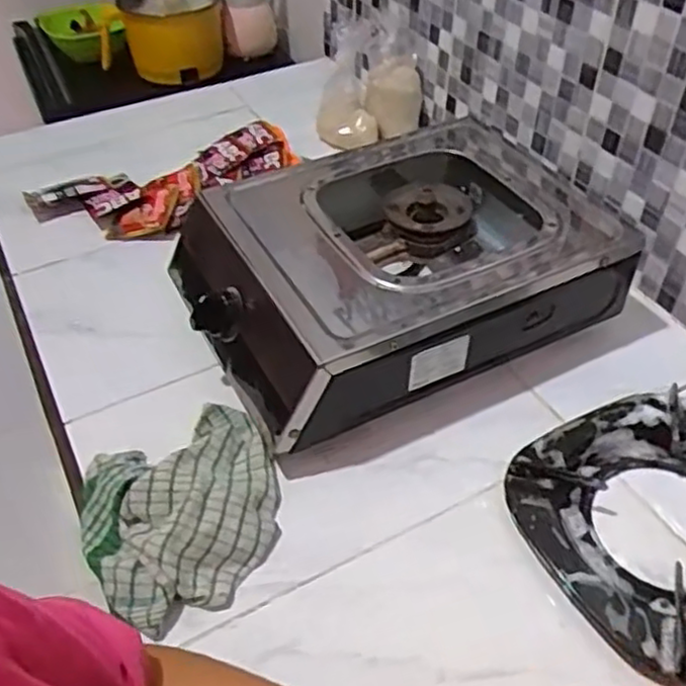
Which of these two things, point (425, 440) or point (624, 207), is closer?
point (425, 440)

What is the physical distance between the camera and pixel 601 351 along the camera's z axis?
0.708 m

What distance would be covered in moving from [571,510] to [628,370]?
0.177 metres

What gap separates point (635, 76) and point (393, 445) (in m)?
0.419

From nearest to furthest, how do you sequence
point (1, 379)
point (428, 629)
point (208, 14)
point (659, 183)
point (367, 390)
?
point (428, 629)
point (367, 390)
point (659, 183)
point (208, 14)
point (1, 379)

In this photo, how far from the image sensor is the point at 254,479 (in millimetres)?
606

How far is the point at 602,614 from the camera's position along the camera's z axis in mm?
503

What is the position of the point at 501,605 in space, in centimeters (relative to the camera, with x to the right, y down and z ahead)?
(11.6, 19.2, 52.9)

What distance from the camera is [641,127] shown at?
0.706 meters

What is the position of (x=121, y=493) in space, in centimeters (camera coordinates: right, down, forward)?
(-18.0, 12.3, 58.9)

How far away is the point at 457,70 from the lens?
37.51 inches

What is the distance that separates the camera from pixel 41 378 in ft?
2.366

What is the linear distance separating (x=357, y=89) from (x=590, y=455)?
2.164 feet

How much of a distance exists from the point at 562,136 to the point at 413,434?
1.280 ft

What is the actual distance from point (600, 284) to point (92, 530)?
489 mm

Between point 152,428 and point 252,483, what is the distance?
0.615 feet

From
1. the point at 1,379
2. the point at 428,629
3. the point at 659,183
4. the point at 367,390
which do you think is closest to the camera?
the point at 428,629

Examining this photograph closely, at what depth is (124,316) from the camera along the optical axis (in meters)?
0.753

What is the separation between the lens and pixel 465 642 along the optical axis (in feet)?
1.673

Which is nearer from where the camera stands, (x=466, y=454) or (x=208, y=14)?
(x=466, y=454)

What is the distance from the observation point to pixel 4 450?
2042 millimetres

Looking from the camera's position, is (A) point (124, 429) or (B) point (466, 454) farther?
(A) point (124, 429)

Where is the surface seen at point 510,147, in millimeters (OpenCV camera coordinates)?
(201, -236, 869)
